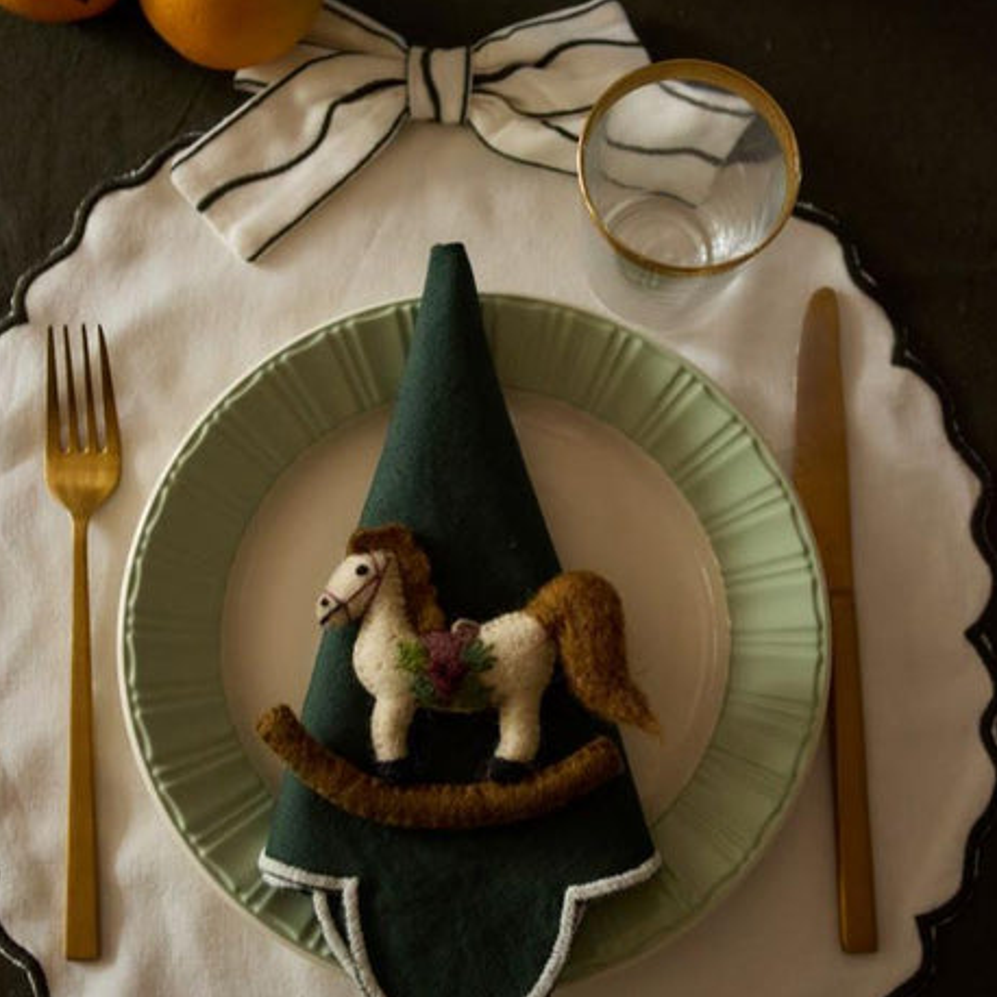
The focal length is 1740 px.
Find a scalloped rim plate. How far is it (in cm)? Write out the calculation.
Pixel: (532, 366)
Endpoints: (127, 569), (826, 628)
Apparent size = sqrt((826 - 127)^2 + (628 - 569)^2) = 701 px
Actual size: about 23.0 cm
Depth = focal length * actual size / apparent size = 1740 * 23.0 / 701 = 57.1 cm
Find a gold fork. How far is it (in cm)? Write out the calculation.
Pixel: (81, 497)
Endpoints: (81, 331), (81, 958)
Apparent size = 958 - 331 = 627 px
Actual size: about 21.4 cm
Depth = focal length * actual size / apparent size = 1740 * 21.4 / 627 = 59.4 cm
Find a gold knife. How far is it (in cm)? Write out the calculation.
Pixel: (834, 558)
Endpoints: (815, 297), (860, 950)
Apparent size = sqrt((860 - 815)^2 + (950 - 297)^2) = 655 px
Actual size: about 22.2 cm
Depth = focal length * actual size / apparent size = 1740 * 22.2 / 655 = 59.0 cm
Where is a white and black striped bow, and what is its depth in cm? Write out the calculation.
Pixel: (390, 92)
Endpoints: (173, 175), (634, 40)
Apparent size = sqrt((634 - 173)^2 + (175 - 40)^2) = 480 px
Actual size: about 16.8 cm
Depth = focal length * actual size / apparent size = 1740 * 16.8 / 480 = 60.9 cm
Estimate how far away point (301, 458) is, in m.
0.59
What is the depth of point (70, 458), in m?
0.59
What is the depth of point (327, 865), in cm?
53.6
